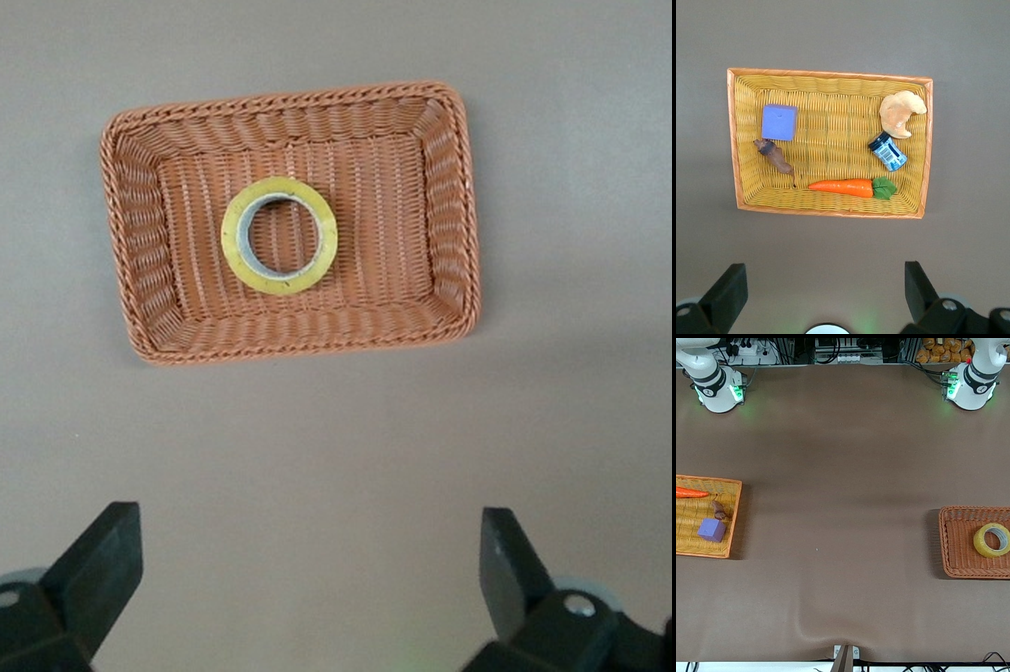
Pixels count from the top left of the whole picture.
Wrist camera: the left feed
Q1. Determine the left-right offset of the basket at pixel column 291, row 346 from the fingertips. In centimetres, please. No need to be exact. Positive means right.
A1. -5

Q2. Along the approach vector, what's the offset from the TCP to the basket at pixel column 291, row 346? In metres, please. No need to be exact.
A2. 0.40

